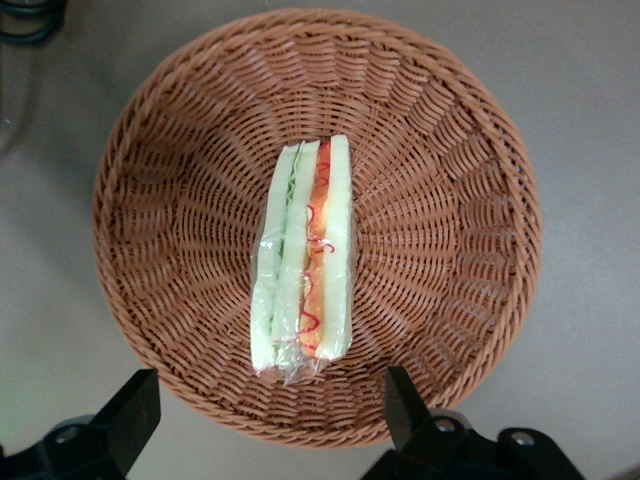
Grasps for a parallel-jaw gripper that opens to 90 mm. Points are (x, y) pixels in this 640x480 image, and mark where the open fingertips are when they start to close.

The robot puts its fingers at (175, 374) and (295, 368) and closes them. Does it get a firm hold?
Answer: No

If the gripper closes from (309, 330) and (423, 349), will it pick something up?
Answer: No

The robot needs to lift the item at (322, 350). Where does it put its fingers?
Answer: [[238, 289], [365, 290]]

